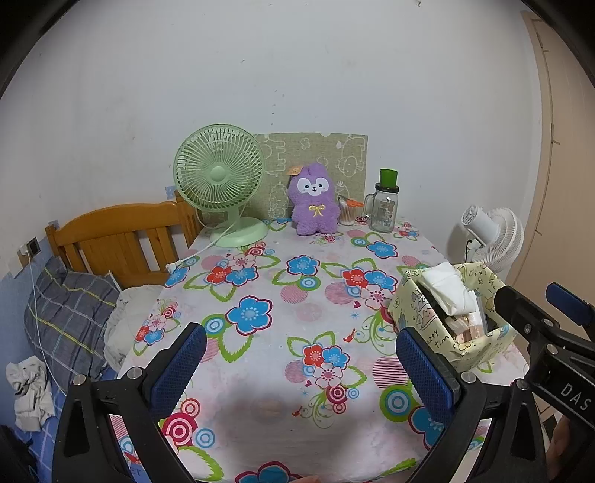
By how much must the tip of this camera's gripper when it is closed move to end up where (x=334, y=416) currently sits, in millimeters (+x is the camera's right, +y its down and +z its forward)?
(43, 159, 102)

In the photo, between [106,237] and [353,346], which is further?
[106,237]

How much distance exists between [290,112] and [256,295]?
0.537m

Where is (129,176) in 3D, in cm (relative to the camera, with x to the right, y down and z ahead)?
(-61.3, -30.1, 61.6)

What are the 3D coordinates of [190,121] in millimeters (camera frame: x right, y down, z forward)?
(-342, -433, 562)

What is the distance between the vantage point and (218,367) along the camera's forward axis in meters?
0.296

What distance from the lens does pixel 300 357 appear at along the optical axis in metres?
0.314

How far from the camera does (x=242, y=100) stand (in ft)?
1.809

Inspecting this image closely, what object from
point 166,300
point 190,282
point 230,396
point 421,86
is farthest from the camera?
point 421,86

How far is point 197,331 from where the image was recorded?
0.323 feet

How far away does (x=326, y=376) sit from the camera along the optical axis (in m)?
0.285

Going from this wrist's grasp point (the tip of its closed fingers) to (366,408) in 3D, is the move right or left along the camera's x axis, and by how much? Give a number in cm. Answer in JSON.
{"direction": "right", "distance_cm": 8.5}

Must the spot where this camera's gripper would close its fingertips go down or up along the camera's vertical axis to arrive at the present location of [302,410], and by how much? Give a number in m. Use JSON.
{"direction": "down", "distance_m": 0.155}

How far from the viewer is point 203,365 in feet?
0.969

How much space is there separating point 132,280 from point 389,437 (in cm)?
103.3

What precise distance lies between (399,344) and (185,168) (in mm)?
522

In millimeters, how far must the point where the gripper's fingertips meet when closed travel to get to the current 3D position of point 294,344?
227

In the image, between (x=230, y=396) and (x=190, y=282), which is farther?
(x=190, y=282)

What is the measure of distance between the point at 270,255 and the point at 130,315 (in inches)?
16.49

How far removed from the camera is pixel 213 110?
0.555 m

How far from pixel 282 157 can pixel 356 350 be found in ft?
1.923

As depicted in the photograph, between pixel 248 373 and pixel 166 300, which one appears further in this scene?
pixel 166 300

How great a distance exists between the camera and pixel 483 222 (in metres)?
0.629

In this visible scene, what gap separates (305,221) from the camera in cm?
62.8

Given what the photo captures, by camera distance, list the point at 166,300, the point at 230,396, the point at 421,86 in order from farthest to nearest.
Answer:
the point at 421,86, the point at 166,300, the point at 230,396

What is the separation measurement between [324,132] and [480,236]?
2.229ft

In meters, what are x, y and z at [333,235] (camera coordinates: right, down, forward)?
(0.094, -0.068, 0.642)
